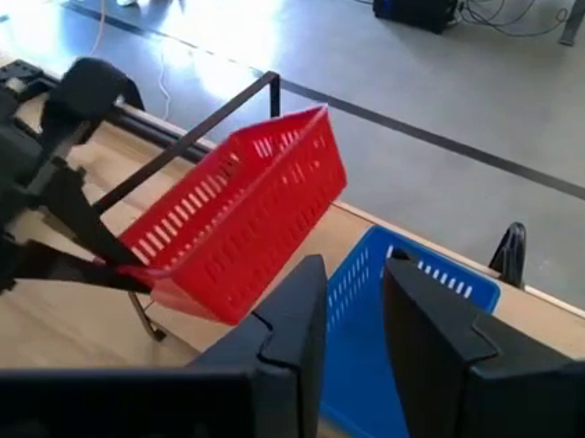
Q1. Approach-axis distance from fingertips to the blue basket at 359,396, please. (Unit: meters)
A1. The blue basket at 359,396 lies ahead of the gripper tips, along the gripper axis, by 0.185 meters.

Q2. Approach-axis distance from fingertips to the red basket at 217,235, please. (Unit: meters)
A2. The red basket at 217,235 lies ahead of the gripper tips, along the gripper axis, by 0.114 meters.

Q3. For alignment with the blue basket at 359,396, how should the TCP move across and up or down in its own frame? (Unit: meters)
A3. Aligning the claw with the blue basket at 359,396 in the gripper frame takes 0.025 meters right and 0.221 meters down.

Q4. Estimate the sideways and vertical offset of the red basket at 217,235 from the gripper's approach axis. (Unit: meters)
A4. To center the red basket at 217,235 on the tool axis, the gripper moves 0.060 meters left and 0.045 meters down.

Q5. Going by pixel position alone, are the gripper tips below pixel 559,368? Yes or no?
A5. No.

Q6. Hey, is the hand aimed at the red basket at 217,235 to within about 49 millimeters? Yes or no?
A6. no

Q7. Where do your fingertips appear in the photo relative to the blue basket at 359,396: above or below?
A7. The fingertips appear above the blue basket at 359,396 in the photo.

